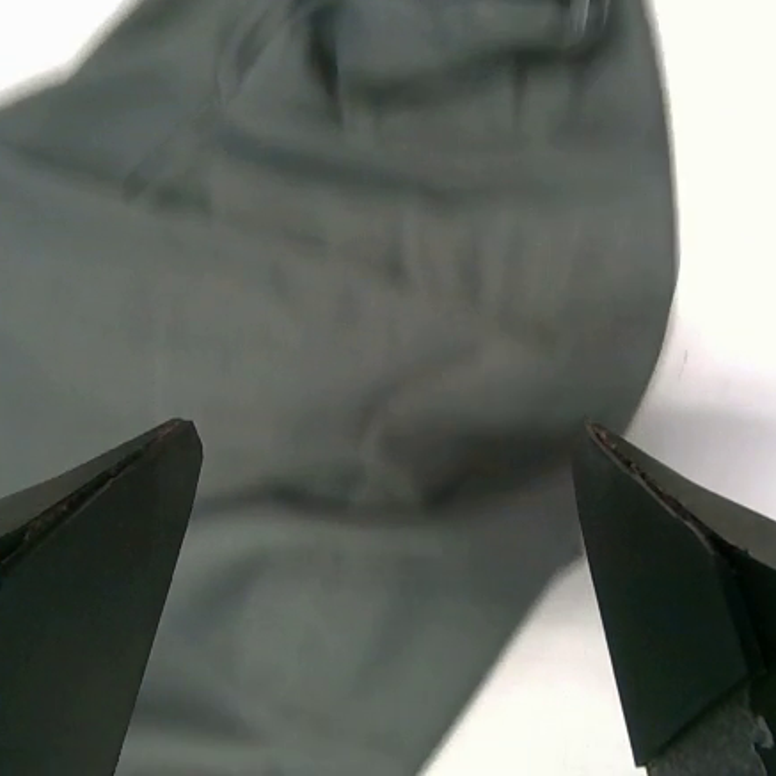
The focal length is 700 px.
Q1. Distance from the end of the fingers to the fabric at (345, 197), please. Use cm.
A1. approx. 13.9 centimeters

